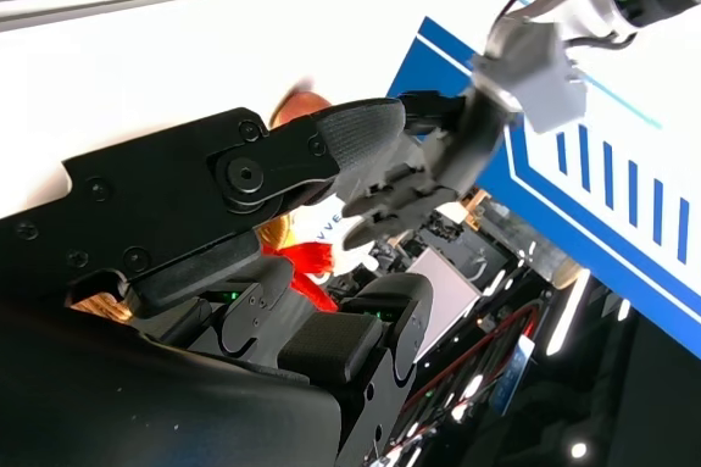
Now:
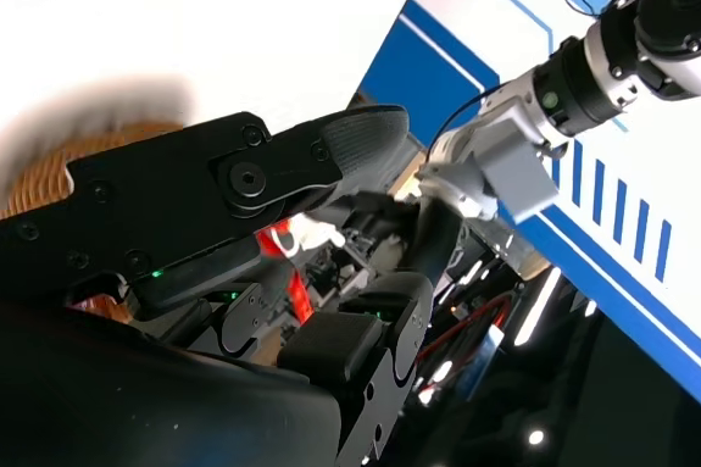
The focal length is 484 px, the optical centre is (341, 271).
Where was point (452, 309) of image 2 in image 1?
[478, 321]
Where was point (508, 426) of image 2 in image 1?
[548, 439]
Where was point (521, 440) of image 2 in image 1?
[563, 454]
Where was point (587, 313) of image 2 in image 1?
[620, 318]
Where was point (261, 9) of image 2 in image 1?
[285, 28]
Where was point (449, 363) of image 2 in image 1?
[479, 377]
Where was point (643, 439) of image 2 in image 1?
[694, 447]
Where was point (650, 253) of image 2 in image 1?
[694, 252]
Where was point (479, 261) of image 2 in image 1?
[502, 271]
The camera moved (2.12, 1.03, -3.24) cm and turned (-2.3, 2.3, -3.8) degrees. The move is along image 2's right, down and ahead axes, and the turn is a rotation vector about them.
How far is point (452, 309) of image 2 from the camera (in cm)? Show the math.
Same point in image 1: (478, 321)
Lens distortion: small
Corrected for the turn = (478, 321) rotated by (2.3, -2.3, 3.8) degrees = (454, 309)
Shift in x = 454 − 452 = 2 px, too small to triangulate
Estimated depth ≈ 506.8 cm
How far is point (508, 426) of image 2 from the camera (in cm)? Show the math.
Same point in image 1: (548, 439)
Lens distortion: small
Corrected for the turn = (548, 439) rotated by (2.3, -2.3, 3.8) degrees = (512, 427)
Shift in x = 512 − 508 = 4 px, too small to triangulate
Estimated depth ≈ 343.4 cm
